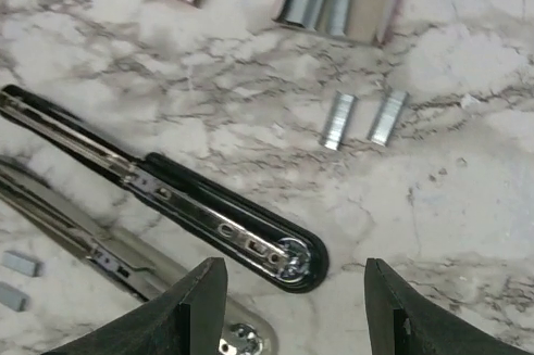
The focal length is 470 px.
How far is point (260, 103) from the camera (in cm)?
32.3
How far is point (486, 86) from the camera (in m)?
0.279
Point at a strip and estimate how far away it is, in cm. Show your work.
Pixel: (396, 98)
Opposite edges: (374, 143), (399, 90)
Apparent span = sqrt((399 - 374)^2 + (143 - 90)^2) = 59 px
Physical span: about 3.6 cm
Distance from the camera = focal length * physical span / apparent span = 470 * 3.6 / 59 = 28.7 cm
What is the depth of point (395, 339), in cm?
9.4
